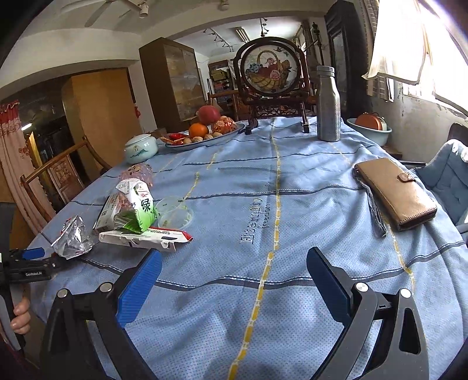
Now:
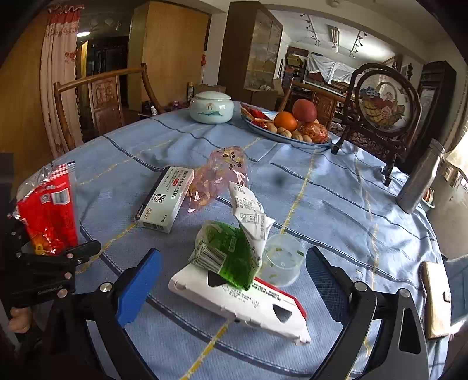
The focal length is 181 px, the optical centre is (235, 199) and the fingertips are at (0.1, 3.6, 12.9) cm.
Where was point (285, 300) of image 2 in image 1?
[174, 233]
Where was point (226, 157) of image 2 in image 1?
[130, 170]
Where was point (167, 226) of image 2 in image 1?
[109, 225]
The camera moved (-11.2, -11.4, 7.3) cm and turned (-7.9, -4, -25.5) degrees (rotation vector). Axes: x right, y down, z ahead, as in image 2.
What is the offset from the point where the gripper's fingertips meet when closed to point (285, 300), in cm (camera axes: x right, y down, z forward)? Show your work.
In image 1: (174, 233)
Lens distortion: too large to triangulate
Depth by eye ≈ 14.4 cm
Right of the camera ≈ 4.7 cm
Down from the camera ≈ 9.4 cm
Offset = (right, down, depth) − fingertips = (4.7, 9.4, 14.4) − (0.1, 3.6, 12.9) = (4.6, 5.8, 1.5) cm
Between the fingers? no
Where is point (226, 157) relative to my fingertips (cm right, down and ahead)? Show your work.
In image 1: (130, 170)
Lens distortion: too large to triangulate
Depth by eye ≈ 21.0 cm
Right of the camera = (x − centre x) × depth / focal length = (226 − 235) × 21.0 / 181 = -1.0 cm
Down from the camera = (y − centre y) × depth / focal length = (157 − 199) × 21.0 / 181 = -4.9 cm
Offset = (right, down, depth) − fingertips = (-1.0, -4.9, 21.0) − (0.1, 3.6, 12.9) = (-1.1, -8.5, 8.1) cm
Between the fingers? no
